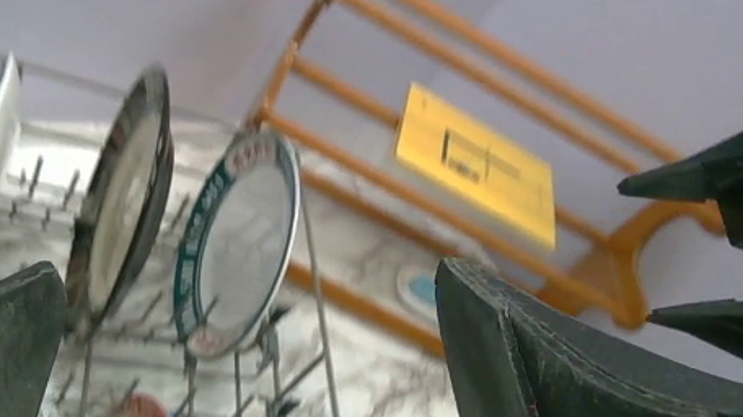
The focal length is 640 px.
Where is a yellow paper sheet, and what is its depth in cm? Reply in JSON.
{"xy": [474, 162], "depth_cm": 75.0}
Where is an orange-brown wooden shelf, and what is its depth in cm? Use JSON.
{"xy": [470, 72], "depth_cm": 61.0}
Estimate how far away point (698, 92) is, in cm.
77.1
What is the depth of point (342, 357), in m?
0.69
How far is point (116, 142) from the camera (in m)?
0.55
